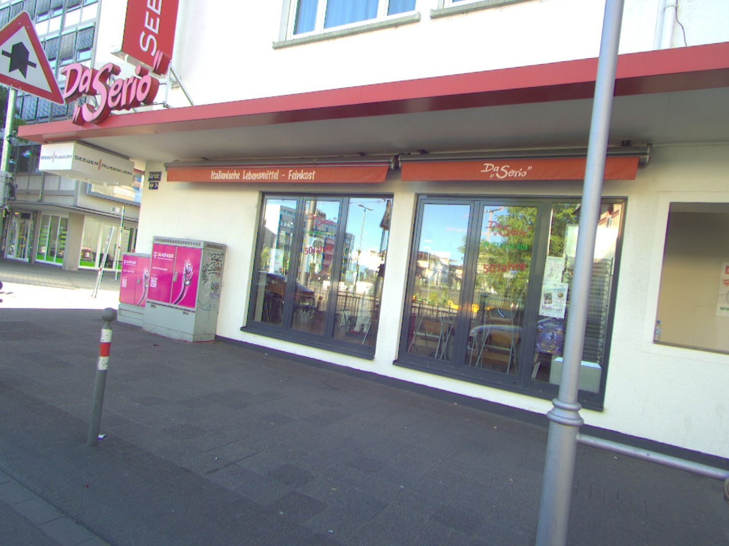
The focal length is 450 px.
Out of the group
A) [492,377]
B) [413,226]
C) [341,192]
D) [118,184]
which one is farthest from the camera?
[118,184]

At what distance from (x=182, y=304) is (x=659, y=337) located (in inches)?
283

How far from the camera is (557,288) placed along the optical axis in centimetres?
551

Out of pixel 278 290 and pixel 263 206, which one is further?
pixel 278 290

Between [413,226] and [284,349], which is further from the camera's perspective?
[284,349]

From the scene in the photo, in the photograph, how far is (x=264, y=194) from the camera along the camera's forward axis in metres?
7.99

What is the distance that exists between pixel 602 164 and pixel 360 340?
260 inches

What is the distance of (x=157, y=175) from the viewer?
9386 millimetres

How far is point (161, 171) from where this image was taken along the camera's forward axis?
937 centimetres

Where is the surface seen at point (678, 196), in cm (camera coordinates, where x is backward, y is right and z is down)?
(-486, 341, -80)

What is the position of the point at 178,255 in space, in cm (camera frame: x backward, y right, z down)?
(-811, -332, -31)

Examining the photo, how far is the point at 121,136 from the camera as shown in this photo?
7.89m

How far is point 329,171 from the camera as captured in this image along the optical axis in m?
6.76

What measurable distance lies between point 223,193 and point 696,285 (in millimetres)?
7803

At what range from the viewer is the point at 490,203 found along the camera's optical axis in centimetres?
594

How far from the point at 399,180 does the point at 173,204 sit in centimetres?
502

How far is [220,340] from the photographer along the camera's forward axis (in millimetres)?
8142

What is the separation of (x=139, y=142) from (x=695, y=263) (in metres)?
9.18

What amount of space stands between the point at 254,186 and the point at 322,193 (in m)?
1.51

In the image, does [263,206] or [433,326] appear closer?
[433,326]

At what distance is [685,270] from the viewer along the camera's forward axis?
21.1 feet

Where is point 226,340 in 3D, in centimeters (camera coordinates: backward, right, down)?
(-808, -248, 117)

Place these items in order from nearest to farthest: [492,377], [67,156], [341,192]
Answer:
[492,377] → [341,192] → [67,156]
